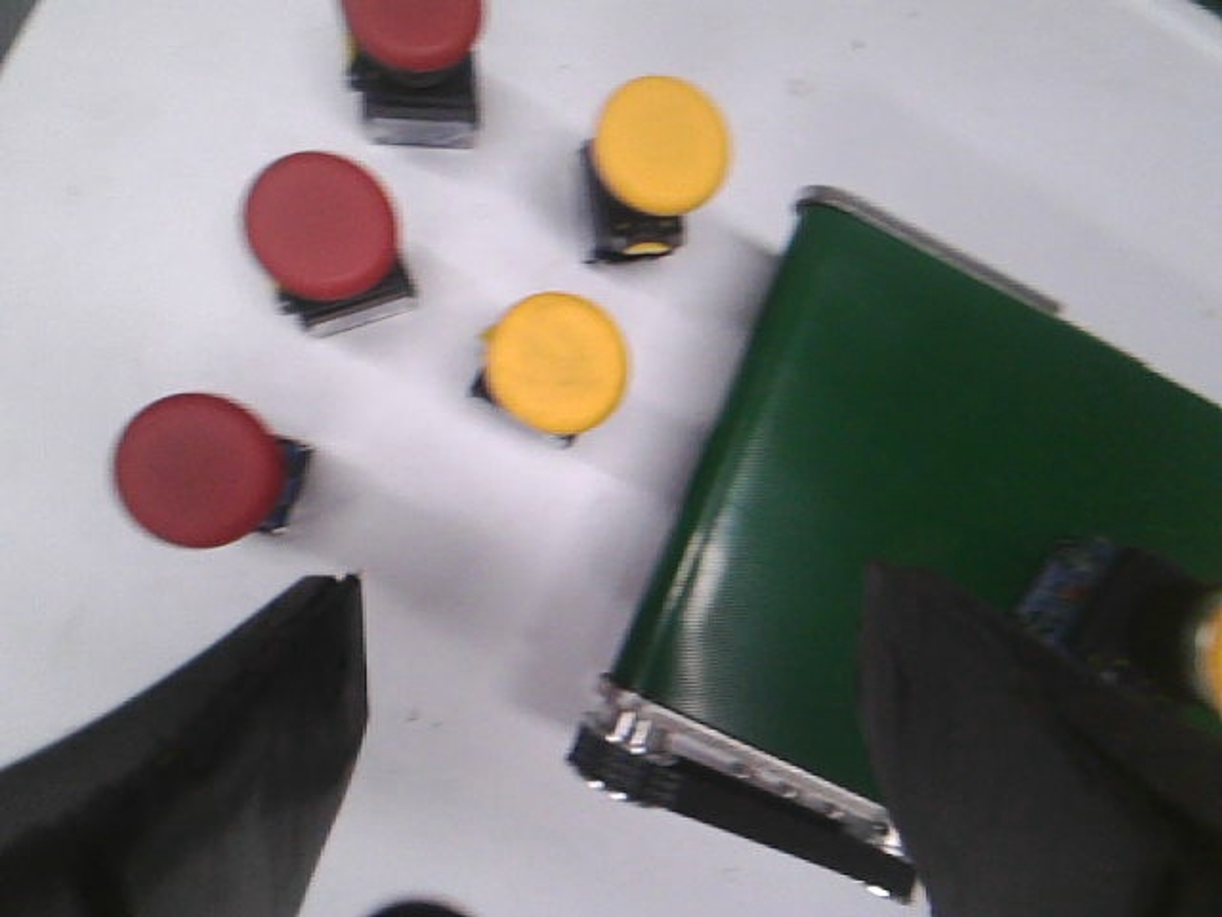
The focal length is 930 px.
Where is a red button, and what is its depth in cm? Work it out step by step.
Position in the image: (197, 459)
Endpoints: (199, 394), (199, 547)
Size in pixels = 547 - 394 = 153 px
True size ≈ 3.7 cm
Depth = focal length × true size / size in pixels = 930 × 3.7 / 153 = 22.5 cm
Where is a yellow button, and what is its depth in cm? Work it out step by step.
Position in the image: (659, 138)
Endpoints: (598, 124), (726, 167)
Size in pixels = √((726 - 598)² + (167 - 124)²) = 135 px
True size ≈ 3.7 cm
Depth = focal length × true size / size in pixels = 930 × 3.7 / 135 = 25.5 cm
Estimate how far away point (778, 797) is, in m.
0.264
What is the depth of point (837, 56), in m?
0.348
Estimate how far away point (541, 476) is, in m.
0.316
